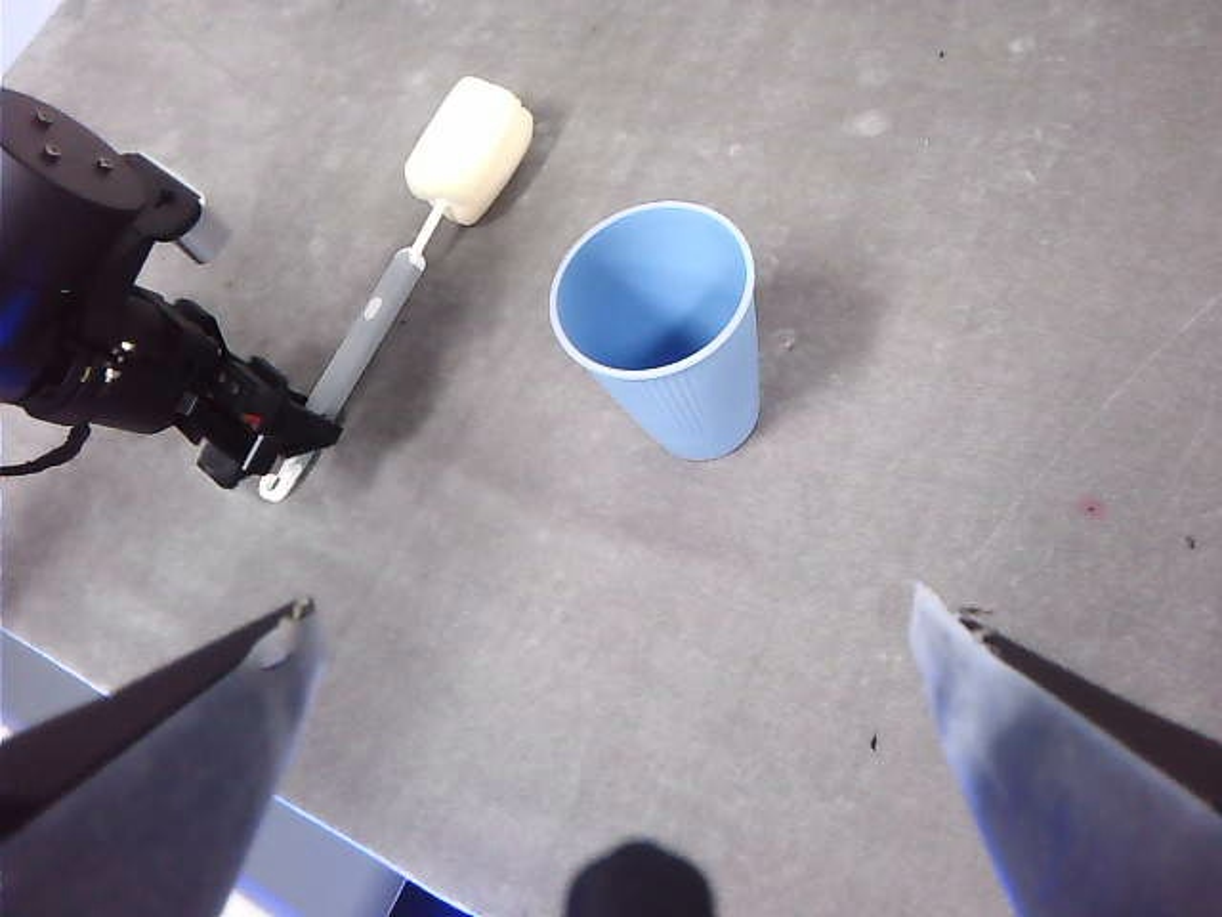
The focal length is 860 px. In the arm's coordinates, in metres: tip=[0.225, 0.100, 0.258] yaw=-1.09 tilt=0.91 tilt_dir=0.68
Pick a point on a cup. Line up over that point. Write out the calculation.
Cup: pixel (659, 325)
Where the gripper would land: (776, 819)
Offset right in the picture ≈ -0.032 m
Offset up in the picture ≈ 0.213 m
Picture right, in the arm's axes = (cos(yaw), sin(yaw)) = (cos(-1.09), sin(-1.09)) = (0.462, -0.887)
Picture up, in the arm's axes = (-sin(yaw), cos(yaw)) = (0.887, 0.462)
Move = offset right · picture right + offset up · picture up = -0.032 · (0.462, -0.887) + 0.213 · (0.887, 0.462) = (0.174, 0.127) m
New position = tip + move = (0.225, 0.100) + (0.174, 0.127) = (0.399, 0.227) m
Distance to move = √(0.174² + 0.127²) = 0.215 m
Lined up before moving (within 0.02 m)? 0.215 ≥ 0.02, so no
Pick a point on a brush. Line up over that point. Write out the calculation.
Brush: pixel (373, 325)
Where the gripper would land: (776, 819)
Offset right in the picture ≈ -0.210 m
Offset up in the picture ≈ 0.270 m
Picture right, in the arm's axes = (cos(yaw), sin(yaw)) = (cos(-1.09), sin(-1.09)) = (0.462, -0.887)
Picture up, in the arm's axes = (-sin(yaw), cos(yaw)) = (0.887, 0.462)
Move = offset right · picture right + offset up · picture up = -0.210 · (0.462, -0.887) + 0.270 · (0.887, 0.462) = (0.142, 0.311) m
New position = tip + move = (0.225, 0.100) + (0.142, 0.311) = (0.367, 0.411) m
Distance to move = √(0.142² + 0.311²) = 0.342 m
Lined up before moving (within 0.02 m)? 0.342 ≥ 0.02, so no
